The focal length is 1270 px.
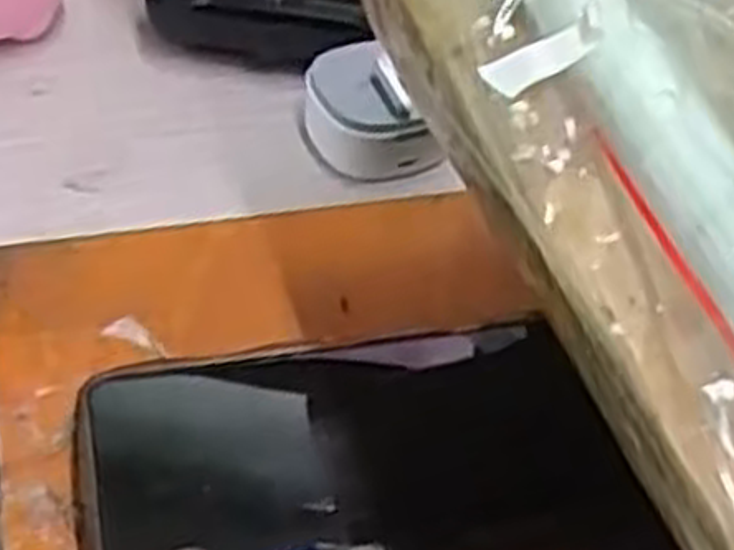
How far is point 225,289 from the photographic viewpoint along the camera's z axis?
17.06 inches

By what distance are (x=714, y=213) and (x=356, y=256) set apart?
0.209 meters

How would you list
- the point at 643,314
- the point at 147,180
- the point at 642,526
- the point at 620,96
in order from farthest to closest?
the point at 147,180
the point at 642,526
the point at 620,96
the point at 643,314

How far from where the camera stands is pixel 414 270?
437 mm

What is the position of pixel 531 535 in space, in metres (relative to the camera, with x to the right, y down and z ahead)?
(0.047, 0.074, 0.369)

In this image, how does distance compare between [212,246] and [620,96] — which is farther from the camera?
[212,246]

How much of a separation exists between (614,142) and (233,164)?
0.761ft

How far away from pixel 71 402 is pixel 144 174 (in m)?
0.114

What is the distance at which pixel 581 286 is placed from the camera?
0.253 metres

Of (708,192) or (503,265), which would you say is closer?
(708,192)

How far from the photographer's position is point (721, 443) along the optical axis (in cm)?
22.0

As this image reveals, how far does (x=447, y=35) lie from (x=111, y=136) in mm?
215

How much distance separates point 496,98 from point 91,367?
0.173 m

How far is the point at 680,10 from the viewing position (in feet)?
0.988

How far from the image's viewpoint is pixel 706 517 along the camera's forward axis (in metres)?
0.216

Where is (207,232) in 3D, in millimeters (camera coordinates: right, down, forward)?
(-58, -16, 454)

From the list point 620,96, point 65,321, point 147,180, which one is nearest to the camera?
point 620,96

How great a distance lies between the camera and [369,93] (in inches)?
18.82

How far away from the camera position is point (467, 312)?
42.6cm

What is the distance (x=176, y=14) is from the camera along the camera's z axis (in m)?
0.536

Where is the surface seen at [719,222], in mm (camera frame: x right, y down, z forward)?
(68, -10, 246)

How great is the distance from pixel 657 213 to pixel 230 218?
23.1 centimetres
